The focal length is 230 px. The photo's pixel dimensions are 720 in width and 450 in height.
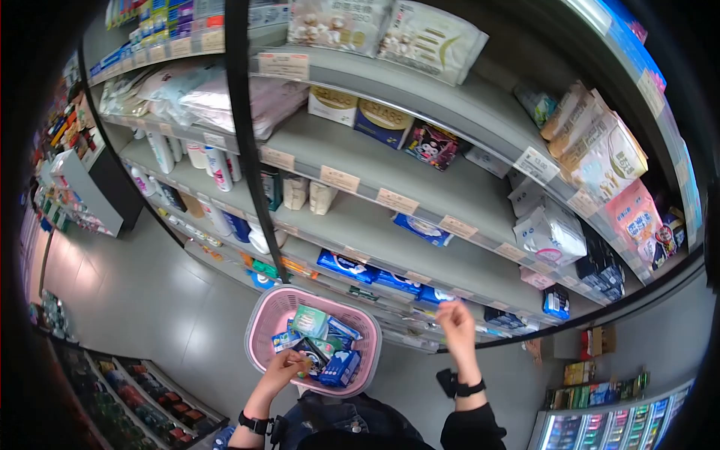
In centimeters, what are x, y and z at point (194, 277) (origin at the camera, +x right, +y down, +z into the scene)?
(-116.1, 27.2, 116.0)

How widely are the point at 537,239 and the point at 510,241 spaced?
4.9 centimetres

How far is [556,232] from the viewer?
0.26 m

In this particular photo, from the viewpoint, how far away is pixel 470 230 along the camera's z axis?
317 millimetres

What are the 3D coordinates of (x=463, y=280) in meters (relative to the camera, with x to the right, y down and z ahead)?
(0.207, 0.101, 0.488)

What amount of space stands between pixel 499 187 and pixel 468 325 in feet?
0.91

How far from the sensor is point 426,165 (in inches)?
15.13

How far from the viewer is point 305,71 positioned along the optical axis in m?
0.18

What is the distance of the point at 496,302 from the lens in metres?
0.49

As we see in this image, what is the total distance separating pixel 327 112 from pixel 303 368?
0.51 m

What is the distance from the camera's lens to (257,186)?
34.5cm

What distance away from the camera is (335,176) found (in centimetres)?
30.8

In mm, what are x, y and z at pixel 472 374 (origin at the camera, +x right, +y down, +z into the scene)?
(187, 260, 344)

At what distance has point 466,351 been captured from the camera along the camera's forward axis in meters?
0.36

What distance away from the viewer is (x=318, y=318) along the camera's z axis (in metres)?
0.76

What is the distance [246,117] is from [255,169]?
0.10 meters

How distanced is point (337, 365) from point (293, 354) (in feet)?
0.83

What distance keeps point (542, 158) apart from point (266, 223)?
0.48 metres
